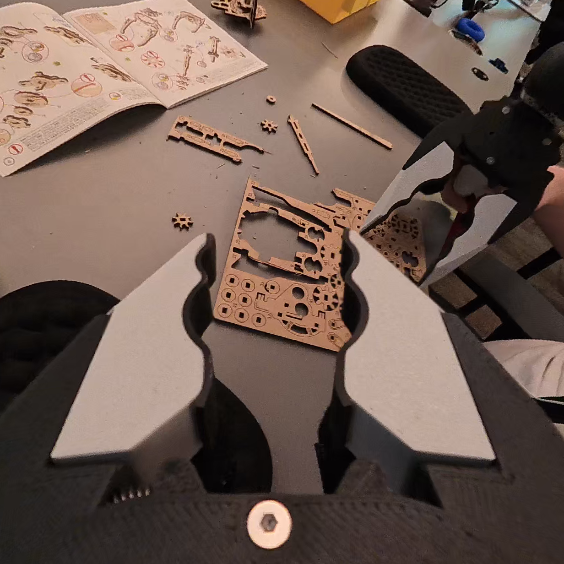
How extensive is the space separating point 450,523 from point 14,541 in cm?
6.1

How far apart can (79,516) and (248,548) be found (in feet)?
0.087

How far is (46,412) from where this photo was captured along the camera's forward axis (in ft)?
0.230

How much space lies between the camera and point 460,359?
80 millimetres

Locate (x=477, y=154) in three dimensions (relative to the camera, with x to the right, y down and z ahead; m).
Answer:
(0.161, -0.105, 0.300)

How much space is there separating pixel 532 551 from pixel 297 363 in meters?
0.208

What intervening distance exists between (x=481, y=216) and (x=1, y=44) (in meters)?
0.410

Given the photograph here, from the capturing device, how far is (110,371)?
3.07 inches

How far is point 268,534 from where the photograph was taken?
0.055m

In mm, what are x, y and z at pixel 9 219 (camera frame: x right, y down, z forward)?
(-175, -40, 236)

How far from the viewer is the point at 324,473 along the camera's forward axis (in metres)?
0.231

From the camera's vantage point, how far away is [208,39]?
0.403 meters

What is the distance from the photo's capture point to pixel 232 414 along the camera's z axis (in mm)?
211

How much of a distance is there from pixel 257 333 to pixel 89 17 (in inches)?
13.77

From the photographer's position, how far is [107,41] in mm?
341

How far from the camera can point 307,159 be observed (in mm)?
366

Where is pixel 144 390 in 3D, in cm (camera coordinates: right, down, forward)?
(-2.7, 2.1, 7.4)
